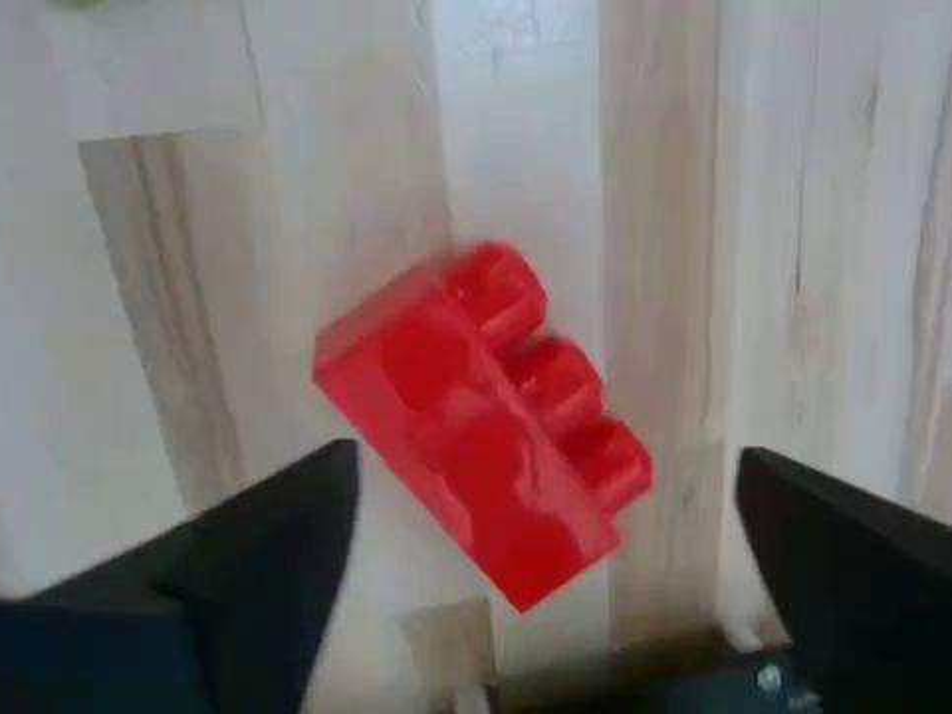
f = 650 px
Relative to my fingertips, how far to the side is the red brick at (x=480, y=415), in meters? For the red brick at (x=480, y=415): 0.013 m to the left.
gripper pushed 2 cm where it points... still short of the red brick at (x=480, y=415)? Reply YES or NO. YES
